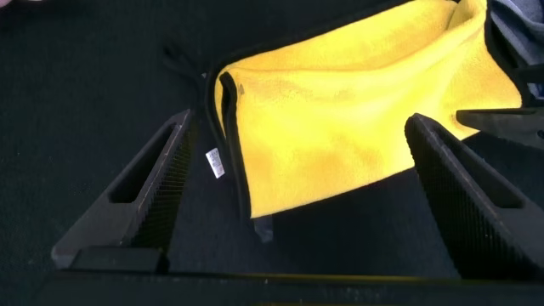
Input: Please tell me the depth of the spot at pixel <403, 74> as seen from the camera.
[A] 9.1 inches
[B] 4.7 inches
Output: A
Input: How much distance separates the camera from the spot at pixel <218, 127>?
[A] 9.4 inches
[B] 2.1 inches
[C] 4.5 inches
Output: A
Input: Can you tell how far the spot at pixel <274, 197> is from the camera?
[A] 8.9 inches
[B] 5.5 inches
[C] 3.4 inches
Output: A
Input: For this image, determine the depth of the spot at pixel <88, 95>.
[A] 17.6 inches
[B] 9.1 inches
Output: B
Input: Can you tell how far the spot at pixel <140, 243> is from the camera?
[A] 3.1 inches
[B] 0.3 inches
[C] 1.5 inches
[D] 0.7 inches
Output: A
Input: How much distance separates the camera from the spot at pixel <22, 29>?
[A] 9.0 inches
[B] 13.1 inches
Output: A
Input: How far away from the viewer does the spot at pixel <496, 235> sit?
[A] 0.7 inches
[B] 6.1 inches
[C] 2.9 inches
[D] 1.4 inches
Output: C
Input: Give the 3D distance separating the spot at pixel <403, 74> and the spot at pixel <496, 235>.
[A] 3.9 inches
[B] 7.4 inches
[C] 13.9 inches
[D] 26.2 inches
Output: B
